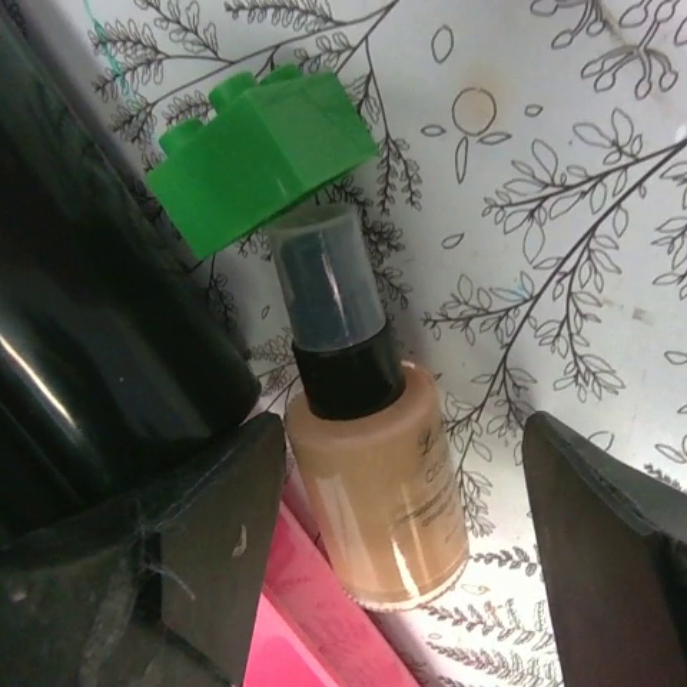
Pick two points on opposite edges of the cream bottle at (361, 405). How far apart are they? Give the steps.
True span ≈ 3.4 cm
Edge pixels: (287, 428), (434, 384)
Span in pixels = sqrt((434 - 287)^2 + (428 - 384)^2) = 153 px
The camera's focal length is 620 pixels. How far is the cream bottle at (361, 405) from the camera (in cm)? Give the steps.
Distance from the camera = focal length * true span / span in pixels = 620 * 3.4 / 153 = 13.8 cm
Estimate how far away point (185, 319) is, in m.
0.14
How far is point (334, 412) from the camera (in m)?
0.13
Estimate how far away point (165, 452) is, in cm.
13.2
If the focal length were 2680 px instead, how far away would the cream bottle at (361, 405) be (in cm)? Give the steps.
Distance from the camera = focal length * true span / span in pixels = 2680 * 3.4 / 153 = 59.6 cm
